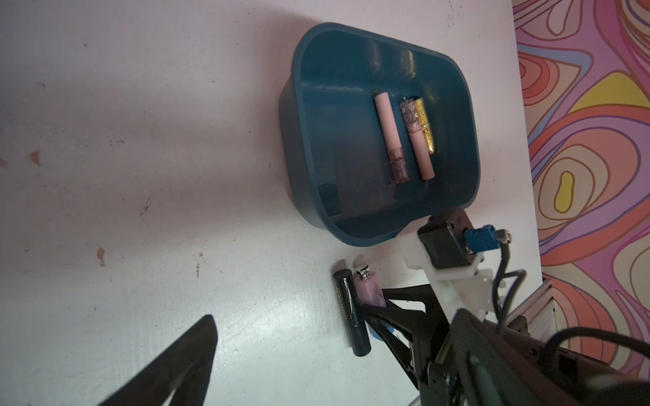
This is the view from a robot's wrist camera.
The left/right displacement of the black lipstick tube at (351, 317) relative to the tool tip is 2.6 centimetres to the right.
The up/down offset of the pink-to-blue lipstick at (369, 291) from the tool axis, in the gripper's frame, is 9.9 centimetres down.
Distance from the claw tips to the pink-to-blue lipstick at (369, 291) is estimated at 15.4 centimetres.
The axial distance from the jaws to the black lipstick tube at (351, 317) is 9.3 centimetres.
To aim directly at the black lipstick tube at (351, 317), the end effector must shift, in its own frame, down.
